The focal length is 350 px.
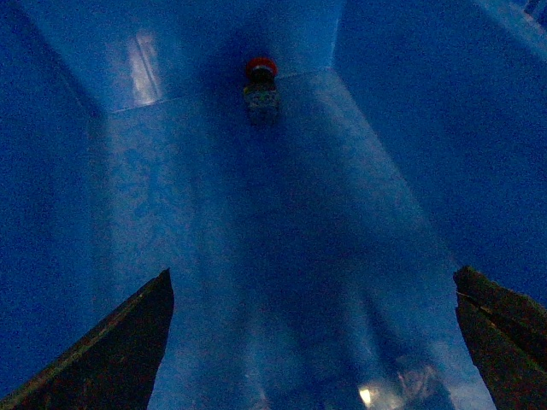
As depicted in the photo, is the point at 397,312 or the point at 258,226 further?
the point at 258,226

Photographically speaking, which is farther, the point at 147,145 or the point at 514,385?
the point at 147,145

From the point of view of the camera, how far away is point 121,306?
8.5cm

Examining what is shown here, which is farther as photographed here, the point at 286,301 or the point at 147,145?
the point at 147,145

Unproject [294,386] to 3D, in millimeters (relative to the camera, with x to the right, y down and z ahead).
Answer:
(10, 127, 252)

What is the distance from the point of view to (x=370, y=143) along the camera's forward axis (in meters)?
0.385

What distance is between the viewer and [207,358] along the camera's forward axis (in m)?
0.264

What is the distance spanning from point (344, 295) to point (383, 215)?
0.092 meters

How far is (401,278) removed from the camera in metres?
0.298

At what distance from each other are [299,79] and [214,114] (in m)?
0.119

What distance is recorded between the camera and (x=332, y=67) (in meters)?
0.447

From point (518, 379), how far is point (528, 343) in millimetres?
10

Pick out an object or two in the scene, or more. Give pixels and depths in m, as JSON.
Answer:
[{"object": "small red-capped push-button", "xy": [261, 79], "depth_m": 0.409}]

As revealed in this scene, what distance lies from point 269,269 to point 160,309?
0.218m

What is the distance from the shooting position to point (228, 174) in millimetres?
364

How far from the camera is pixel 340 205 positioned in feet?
1.126

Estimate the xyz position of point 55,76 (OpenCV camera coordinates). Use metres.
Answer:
(-0.219, -0.133, 0.336)

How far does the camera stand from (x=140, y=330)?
0.082m
